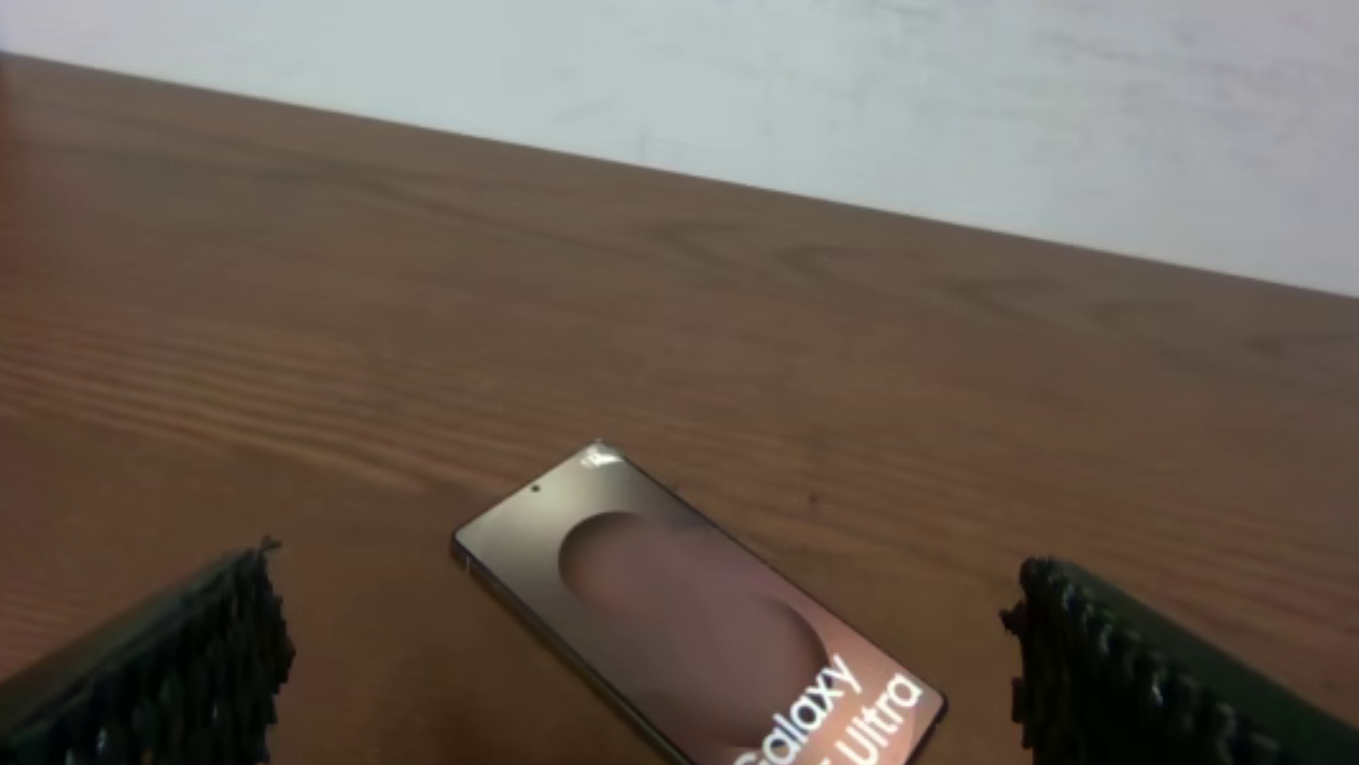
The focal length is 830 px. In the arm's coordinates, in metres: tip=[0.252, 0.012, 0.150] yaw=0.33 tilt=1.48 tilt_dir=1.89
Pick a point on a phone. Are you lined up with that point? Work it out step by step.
Phone: pixel (743, 677)
Going straight down, the gripper lands: below the image
Gap right in the image ≈ 0.051 m
Gap up in the image ≈ 0.106 m
Image right, in the arm's axes = (cos(yaw), sin(yaw)) = (cos(0.33), sin(0.33)) = (0.946, 0.324)
Image up, in the arm's axes = (-sin(yaw), cos(yaw)) = (-0.324, 0.946)
Move = gap right × image right + gap up × image up = 0.051 × (0.946, 0.324) + 0.106 × (-0.324, 0.946) = (0.014, 0.117) m
Goal = tip + move = (0.252, 0.012) + (0.014, 0.117) = (0.266, 0.129) m
Distance to move = √(0.014² + 0.117²) = 0.118 m
Lined up (within 0.02 m)? 0.118 ≥ 0.02, so no
